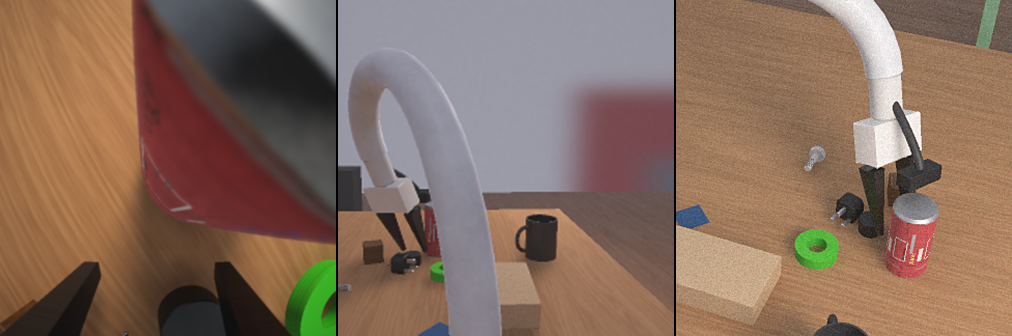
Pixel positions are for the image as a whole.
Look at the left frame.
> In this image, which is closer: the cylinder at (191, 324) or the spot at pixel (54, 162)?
cylinder at (191, 324)
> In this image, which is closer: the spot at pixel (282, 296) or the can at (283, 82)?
can at (283, 82)
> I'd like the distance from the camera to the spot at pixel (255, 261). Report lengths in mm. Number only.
126
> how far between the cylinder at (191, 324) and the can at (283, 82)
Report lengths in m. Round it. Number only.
0.11
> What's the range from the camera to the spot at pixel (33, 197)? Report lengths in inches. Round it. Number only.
5
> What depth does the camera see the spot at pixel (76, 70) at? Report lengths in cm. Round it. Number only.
14
